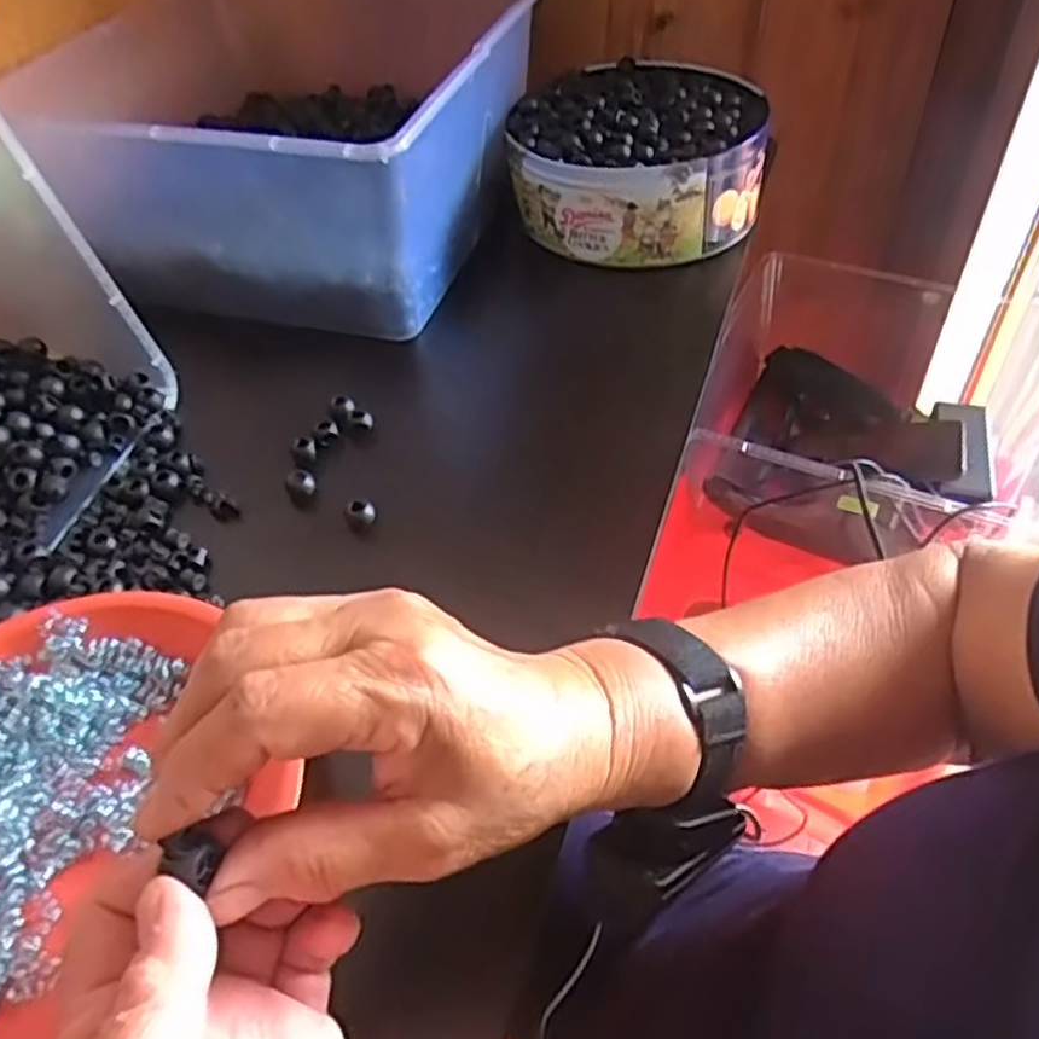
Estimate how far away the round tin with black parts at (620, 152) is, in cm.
63.7
